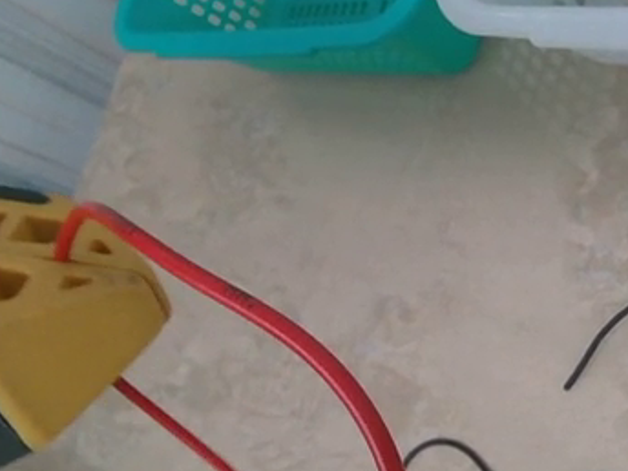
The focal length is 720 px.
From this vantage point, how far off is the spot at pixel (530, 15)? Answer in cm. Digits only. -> 29.7
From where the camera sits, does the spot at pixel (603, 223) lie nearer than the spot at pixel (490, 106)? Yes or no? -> Yes.
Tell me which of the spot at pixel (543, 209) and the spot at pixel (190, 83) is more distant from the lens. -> spot at pixel (190, 83)
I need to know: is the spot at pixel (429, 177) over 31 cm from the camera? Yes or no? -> Yes.
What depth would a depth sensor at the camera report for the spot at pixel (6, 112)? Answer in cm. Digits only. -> 72.6
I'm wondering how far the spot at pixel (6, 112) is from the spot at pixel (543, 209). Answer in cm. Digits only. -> 54.2
